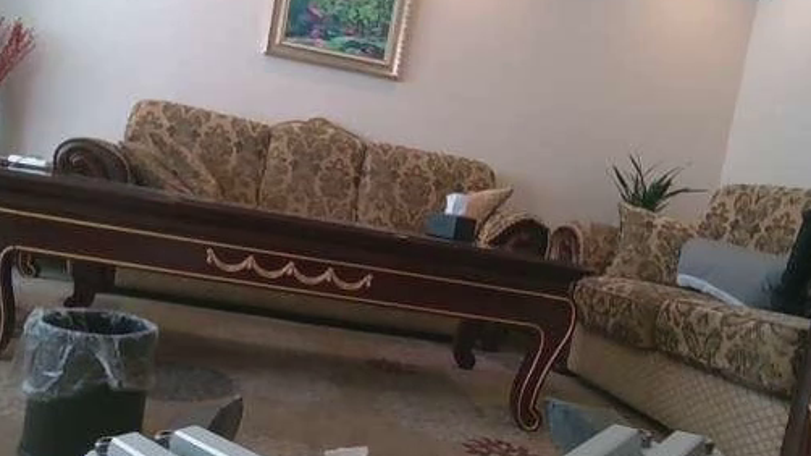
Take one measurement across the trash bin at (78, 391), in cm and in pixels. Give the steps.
Real span: about 21.1 cm
Endpoints: (21, 385), (143, 398)
Span in pixels = sqrt((143 - 21)^2 + (398 - 385)^2) = 123 px
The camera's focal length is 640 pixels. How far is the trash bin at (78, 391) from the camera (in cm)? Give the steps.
Distance = focal length * real span / span in pixels = 640 * 21.1 / 123 = 109.8 cm
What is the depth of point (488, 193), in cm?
319.5
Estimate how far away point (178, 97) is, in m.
3.63
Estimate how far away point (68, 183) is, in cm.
152.6
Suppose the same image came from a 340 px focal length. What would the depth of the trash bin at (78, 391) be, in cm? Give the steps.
Distance = focal length * real span / span in pixels = 340 * 21.1 / 123 = 58.3 cm
